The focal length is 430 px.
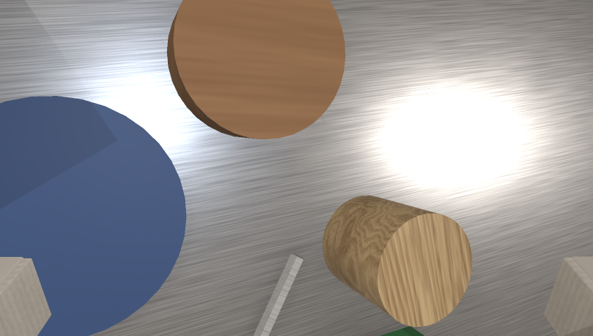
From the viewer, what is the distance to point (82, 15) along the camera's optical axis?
0.150 meters

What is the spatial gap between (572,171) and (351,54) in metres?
0.156

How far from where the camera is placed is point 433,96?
20.7 cm

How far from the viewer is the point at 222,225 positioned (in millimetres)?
174

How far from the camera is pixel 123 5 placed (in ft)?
0.505

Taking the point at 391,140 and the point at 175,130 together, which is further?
the point at 391,140

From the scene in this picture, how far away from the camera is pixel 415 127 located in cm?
20.5

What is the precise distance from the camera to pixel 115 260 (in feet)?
0.514

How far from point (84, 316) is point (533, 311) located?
9.13 inches

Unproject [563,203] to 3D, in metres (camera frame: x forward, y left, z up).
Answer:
(0.247, -0.153, -0.020)

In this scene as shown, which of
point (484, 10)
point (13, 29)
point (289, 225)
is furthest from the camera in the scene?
point (484, 10)

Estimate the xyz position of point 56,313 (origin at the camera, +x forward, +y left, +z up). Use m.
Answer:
(0.151, 0.084, -0.051)

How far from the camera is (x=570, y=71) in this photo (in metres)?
0.240

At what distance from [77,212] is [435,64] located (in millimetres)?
166

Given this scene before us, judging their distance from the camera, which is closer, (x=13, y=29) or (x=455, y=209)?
(x=13, y=29)

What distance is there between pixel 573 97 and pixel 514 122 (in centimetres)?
4.7

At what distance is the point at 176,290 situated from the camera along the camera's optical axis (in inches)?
6.68
